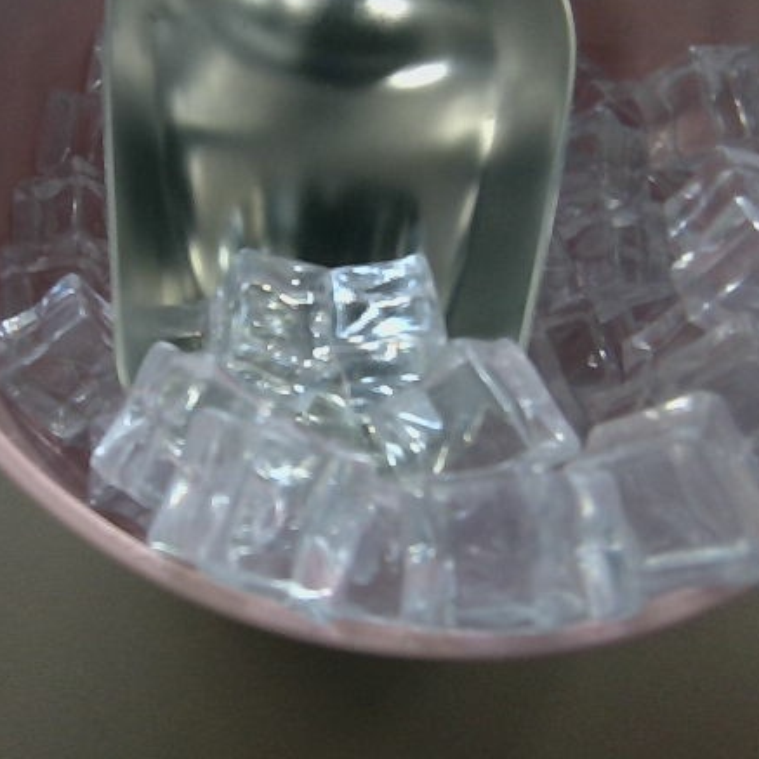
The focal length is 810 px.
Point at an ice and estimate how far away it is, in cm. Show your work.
Location: (671, 462)
Endpoints: (630, 417), (735, 586)
Span in the image = √((735 − 630)² + (586 − 417)²) = 199 px
Physical span ≈ 3.1 cm
Distance = focal length × physical span / span in the image = 810 × 3.1 / 199 = 12.6 cm
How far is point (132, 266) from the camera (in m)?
0.175
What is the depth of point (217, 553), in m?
0.126
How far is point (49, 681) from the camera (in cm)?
20.3
